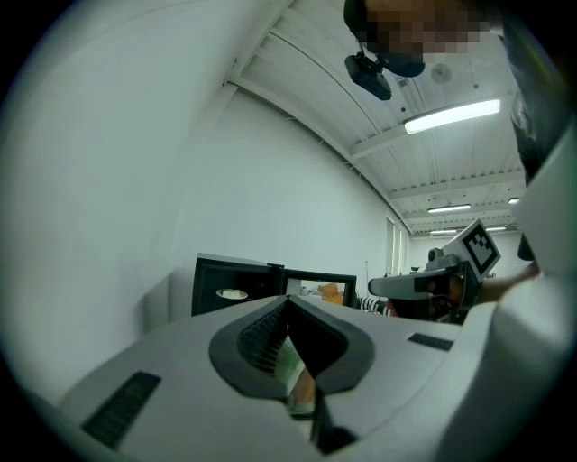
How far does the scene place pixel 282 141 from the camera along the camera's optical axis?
134.9 centimetres

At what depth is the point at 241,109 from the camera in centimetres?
107.7

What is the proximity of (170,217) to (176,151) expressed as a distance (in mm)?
443

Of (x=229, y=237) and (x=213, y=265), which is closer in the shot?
(x=213, y=265)

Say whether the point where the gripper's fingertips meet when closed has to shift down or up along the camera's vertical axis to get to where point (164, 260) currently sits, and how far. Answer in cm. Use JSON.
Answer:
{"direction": "down", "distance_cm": 14.0}

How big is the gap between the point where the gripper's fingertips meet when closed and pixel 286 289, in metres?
0.536

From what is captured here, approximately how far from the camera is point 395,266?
10.709 feet

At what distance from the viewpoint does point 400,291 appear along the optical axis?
0.439 ft

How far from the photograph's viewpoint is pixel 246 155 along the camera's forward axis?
1.103 metres

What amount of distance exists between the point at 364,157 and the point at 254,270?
2.533 meters

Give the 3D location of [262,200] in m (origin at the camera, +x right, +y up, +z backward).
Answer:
(-0.232, 0.263, -1.174)

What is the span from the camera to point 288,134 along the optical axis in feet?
4.623

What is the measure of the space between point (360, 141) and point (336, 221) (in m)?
1.335

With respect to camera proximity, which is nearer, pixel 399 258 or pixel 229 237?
pixel 229 237

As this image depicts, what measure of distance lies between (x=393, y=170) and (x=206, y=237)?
3.151m

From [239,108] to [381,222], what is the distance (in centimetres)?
332.6

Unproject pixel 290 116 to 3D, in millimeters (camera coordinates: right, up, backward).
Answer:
(21, 1414, -1403)

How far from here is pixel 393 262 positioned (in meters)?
3.184

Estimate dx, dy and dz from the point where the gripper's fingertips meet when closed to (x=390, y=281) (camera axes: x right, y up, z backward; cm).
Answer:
(12.5, -1.3, -3.8)

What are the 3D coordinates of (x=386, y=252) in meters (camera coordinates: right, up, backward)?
(2.350, -0.526, -2.865)

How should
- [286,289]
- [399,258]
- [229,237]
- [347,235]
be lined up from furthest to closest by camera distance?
[399,258]
[347,235]
[229,237]
[286,289]

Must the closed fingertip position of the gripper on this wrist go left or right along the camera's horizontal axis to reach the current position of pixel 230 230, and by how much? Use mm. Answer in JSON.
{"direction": "left", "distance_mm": 458}

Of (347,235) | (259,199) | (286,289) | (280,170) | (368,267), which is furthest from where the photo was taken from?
(368,267)

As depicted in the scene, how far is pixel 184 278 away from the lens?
76.9cm

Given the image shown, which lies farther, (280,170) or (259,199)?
(280,170)

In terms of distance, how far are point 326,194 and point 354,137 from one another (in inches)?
41.71

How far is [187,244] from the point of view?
0.807 metres
